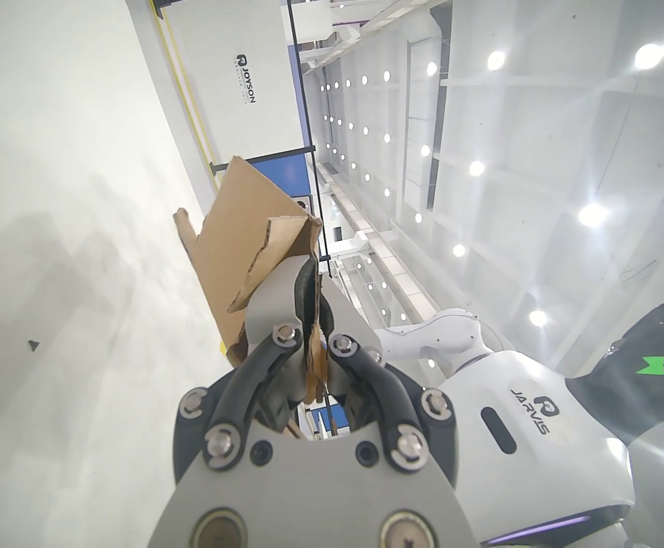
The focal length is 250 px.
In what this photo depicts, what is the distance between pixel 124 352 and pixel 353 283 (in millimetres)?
7028

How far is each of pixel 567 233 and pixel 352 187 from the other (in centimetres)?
579.3

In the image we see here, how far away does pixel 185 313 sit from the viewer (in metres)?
0.401

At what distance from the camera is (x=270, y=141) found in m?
2.666

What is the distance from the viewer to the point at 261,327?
0.098 m

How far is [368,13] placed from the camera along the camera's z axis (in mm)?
4339

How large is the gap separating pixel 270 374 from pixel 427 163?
6.010 m

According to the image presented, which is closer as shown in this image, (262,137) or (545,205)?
(262,137)

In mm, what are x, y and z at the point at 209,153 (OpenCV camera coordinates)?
(-1170, -1359, 2656)

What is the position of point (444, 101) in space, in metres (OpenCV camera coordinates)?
(2.320, -3.210, 4.334)

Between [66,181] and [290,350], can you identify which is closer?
[290,350]

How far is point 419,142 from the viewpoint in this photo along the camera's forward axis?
5.164 m

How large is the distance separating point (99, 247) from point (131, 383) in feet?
0.466

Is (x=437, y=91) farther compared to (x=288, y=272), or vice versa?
(x=437, y=91)

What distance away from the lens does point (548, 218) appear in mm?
3293

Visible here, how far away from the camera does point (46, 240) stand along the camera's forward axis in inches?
7.20

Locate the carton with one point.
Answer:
[243,243]

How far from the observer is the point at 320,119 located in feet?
24.330
